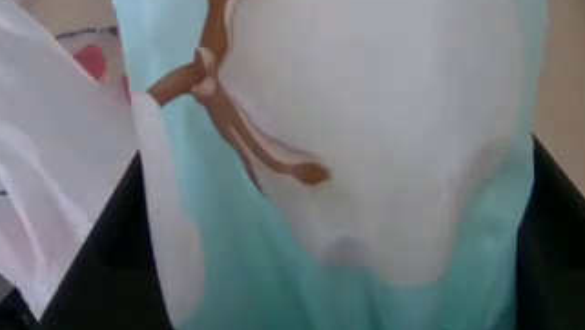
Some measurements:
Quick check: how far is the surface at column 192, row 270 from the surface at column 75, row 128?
Around 4.3 in.

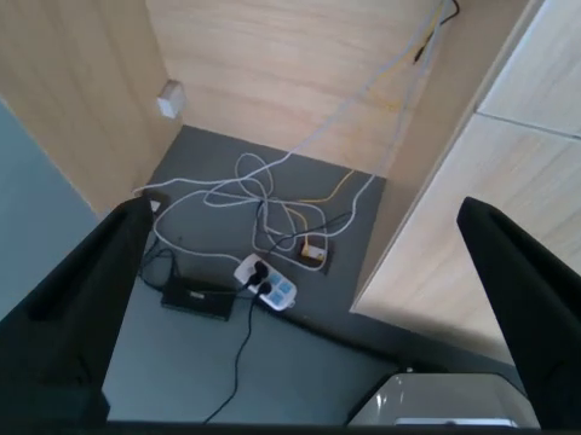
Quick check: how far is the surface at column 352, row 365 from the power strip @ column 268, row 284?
Around 11.5 in.

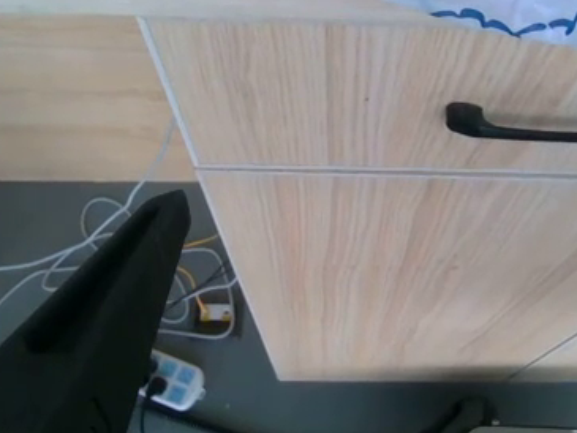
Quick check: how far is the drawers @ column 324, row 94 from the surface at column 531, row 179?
Around 6.6 in.

